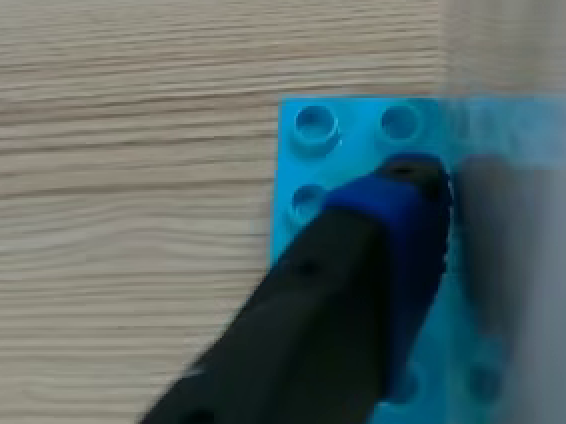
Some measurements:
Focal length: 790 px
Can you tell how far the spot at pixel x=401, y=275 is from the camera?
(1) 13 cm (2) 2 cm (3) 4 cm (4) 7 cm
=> 1
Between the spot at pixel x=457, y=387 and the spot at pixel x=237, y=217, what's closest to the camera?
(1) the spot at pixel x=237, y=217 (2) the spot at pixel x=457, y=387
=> 2
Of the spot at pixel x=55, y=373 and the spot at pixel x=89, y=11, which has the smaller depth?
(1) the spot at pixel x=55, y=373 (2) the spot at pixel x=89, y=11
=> 1
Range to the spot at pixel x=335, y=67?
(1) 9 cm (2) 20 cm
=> 2
